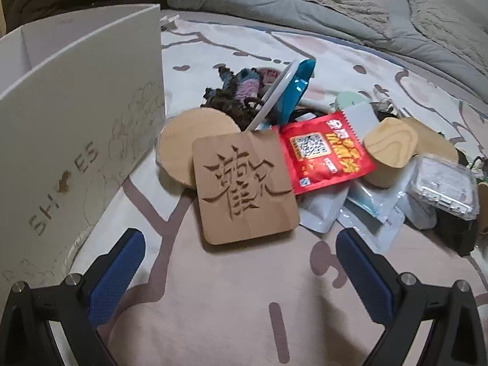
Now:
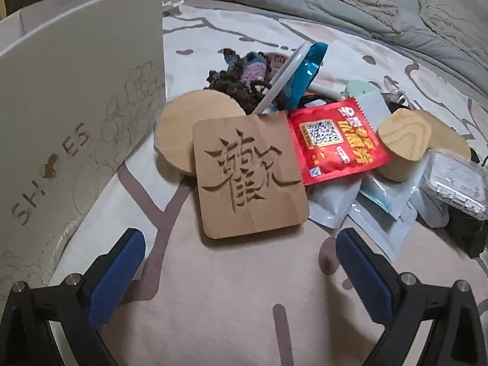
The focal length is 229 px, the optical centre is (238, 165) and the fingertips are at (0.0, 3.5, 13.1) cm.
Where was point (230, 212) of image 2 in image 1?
[228, 220]
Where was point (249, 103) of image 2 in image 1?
[244, 119]
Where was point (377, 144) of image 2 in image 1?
[363, 153]
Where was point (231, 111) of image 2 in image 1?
[227, 128]
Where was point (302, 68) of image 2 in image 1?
[292, 85]
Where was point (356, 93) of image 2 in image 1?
[345, 105]
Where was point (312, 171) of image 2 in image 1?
[302, 181]
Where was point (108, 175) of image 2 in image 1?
[115, 188]
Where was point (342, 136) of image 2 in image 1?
[329, 148]
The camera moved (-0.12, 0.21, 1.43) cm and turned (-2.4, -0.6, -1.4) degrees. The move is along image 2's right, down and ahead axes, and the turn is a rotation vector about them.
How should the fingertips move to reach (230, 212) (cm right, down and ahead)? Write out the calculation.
Match in image 1: (228, 220)
Lens distortion: small
Without the rotation = (228, 220) rotated by (2.4, 0.6, 1.4) degrees = (229, 210)
Parallax in y = 210 - 212 = -2 px, too small to triangulate
Estimated depth ≈ 12.8 cm
Right of the camera = (x - centre x) · depth / focal length = (230 - 238) · 12.8 / 229 = -0.4 cm
Down from the camera = (y - centre y) · depth / focal length = (212 - 165) · 12.8 / 229 = 2.6 cm
From the fingertips = (right, down, depth) - fingertips = (-0.4, 2.6, 12.8) - (0.0, 3.5, 13.1) = (-0.4, -0.9, -0.3) cm
Between the fingers? yes
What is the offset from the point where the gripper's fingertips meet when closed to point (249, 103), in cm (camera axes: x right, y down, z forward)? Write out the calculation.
Match in image 1: (244, 119)
Lens distortion: small
Without the rotation = (244, 119) rotated by (2.4, 0.6, 1.4) degrees = (248, 109)
Parallax in y = 109 - 103 = 6 px, too small to triangulate
Estimated depth ≈ 17.3 cm
Right of the camera = (x - centre x) · depth / focal length = (249 - 238) · 17.3 / 229 = 0.8 cm
Down from the camera = (y - centre y) · depth / focal length = (103 - 165) · 17.3 / 229 = -4.7 cm
From the fingertips = (right, down, depth) - fingertips = (0.8, -4.7, 17.3) - (0.0, 3.5, 13.1) = (0.8, -8.2, 4.2) cm
Between the fingers? no
